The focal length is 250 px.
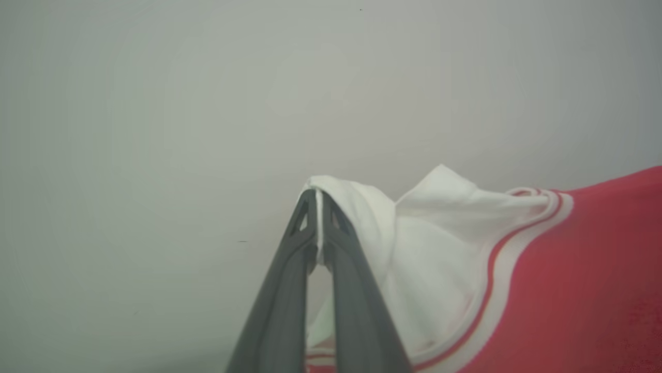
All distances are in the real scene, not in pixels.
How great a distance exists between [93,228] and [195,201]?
0.17 m

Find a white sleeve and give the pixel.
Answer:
(439,228)

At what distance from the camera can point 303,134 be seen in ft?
1.23

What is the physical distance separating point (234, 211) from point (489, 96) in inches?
17.45

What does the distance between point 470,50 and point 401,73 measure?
0.11m

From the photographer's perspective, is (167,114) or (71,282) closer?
(167,114)

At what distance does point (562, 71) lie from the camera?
394 millimetres

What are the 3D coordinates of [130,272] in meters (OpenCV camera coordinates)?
(-0.324, 0.156, 0.401)

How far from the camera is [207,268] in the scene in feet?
1.40

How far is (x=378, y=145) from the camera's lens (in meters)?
0.39

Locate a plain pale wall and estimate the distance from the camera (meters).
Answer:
[259, 103], 0.353 meters

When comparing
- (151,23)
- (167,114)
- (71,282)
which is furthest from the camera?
(71,282)

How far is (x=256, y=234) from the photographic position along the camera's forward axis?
423mm

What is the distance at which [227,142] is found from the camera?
36.6cm

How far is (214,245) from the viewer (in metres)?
0.42

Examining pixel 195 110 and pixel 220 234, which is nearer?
pixel 195 110

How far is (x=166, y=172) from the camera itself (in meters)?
0.37

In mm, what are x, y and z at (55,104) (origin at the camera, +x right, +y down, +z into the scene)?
(-377, -99, 329)

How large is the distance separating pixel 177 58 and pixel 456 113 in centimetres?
40.4
